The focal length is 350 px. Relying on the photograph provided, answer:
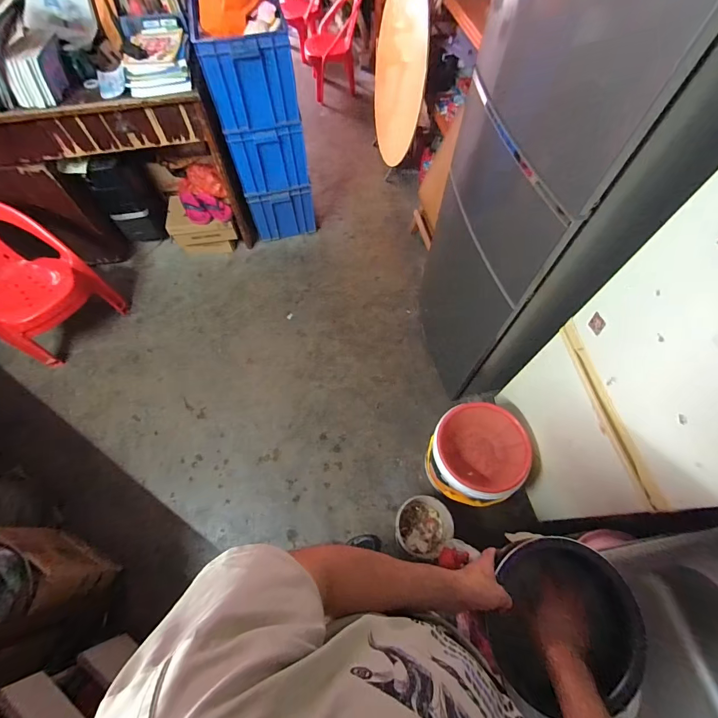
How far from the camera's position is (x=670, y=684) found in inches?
30.43

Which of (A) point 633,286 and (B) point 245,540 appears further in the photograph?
(B) point 245,540

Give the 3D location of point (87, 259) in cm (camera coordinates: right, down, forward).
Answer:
(-155.1, -56.7, 199.7)

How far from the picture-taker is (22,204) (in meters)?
1.63

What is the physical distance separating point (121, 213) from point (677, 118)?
237.0 centimetres

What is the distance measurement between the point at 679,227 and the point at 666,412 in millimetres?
380

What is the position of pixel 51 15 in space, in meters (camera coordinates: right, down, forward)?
(-1.284, -1.432, 1.457)

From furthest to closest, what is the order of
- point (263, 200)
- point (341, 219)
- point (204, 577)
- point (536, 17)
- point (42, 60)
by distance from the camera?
point (341, 219)
point (263, 200)
point (42, 60)
point (536, 17)
point (204, 577)

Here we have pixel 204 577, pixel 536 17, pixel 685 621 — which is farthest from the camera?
pixel 536 17

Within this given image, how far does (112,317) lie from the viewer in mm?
1954

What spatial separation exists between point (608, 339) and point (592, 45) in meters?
0.74

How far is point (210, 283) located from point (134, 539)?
1349mm

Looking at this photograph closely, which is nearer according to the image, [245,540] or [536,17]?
[536,17]

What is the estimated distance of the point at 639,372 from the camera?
80.3cm

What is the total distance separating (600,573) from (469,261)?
112.2 centimetres

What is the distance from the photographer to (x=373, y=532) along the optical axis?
56.93 inches

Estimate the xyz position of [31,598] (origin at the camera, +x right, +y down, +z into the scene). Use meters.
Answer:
(-0.981, 0.718, 1.046)

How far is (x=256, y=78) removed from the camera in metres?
1.46

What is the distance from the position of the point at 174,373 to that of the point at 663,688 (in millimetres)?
2017

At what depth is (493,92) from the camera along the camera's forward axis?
111.9cm

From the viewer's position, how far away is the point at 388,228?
94.00 inches

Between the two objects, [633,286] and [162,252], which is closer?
[633,286]

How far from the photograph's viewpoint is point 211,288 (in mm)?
2056
